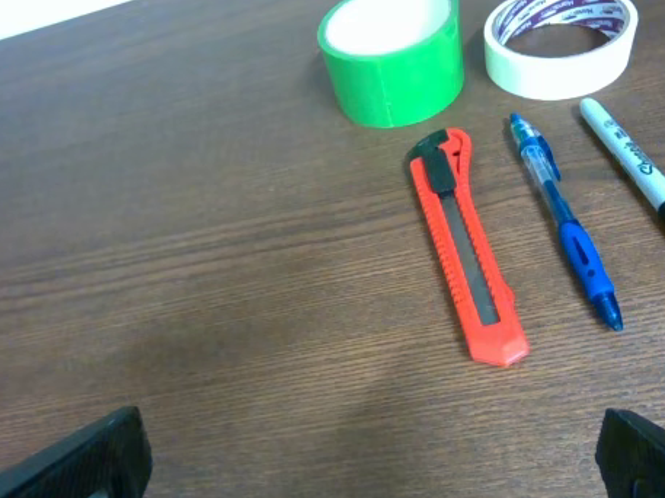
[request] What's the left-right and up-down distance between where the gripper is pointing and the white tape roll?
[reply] right 10.9 cm and up 5.3 cm
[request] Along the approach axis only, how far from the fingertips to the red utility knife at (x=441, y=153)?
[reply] about 19.8 cm
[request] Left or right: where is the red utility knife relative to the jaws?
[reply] right
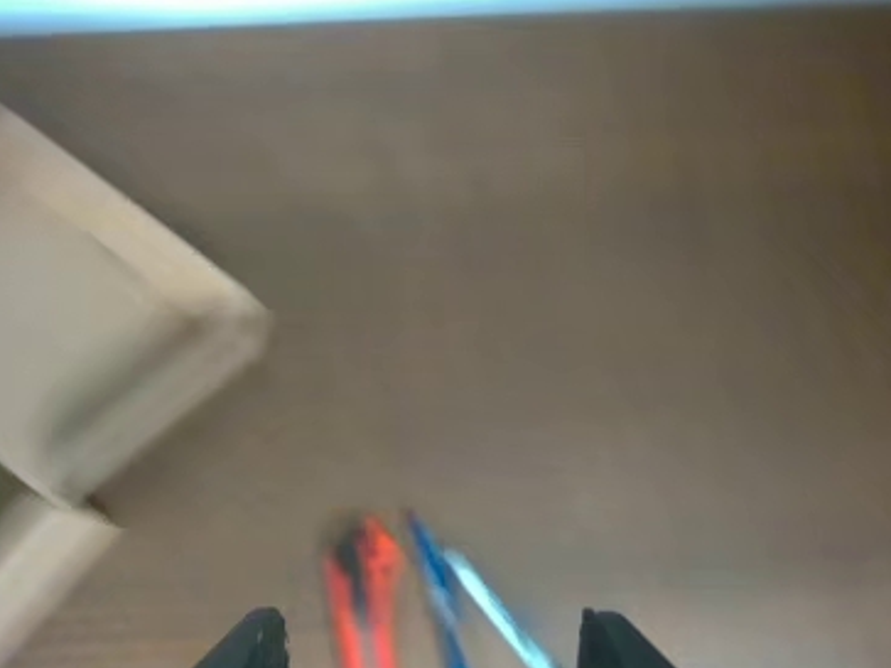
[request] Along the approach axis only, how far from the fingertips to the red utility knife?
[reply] about 30.3 cm
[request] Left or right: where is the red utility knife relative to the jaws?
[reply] left
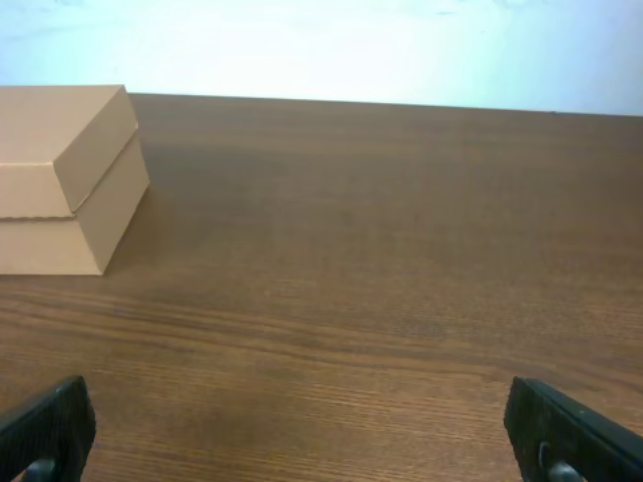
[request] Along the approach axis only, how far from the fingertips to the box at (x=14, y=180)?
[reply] about 19.4 cm
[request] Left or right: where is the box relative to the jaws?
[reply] left
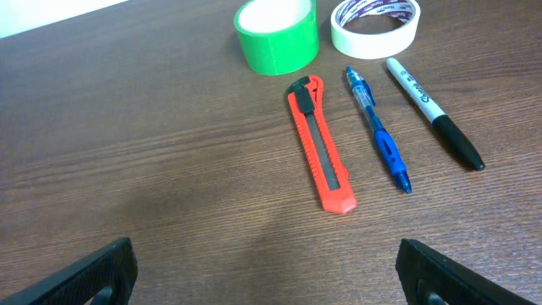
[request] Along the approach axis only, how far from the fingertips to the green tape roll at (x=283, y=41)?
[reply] about 22.4 cm
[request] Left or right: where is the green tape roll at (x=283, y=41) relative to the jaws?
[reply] right
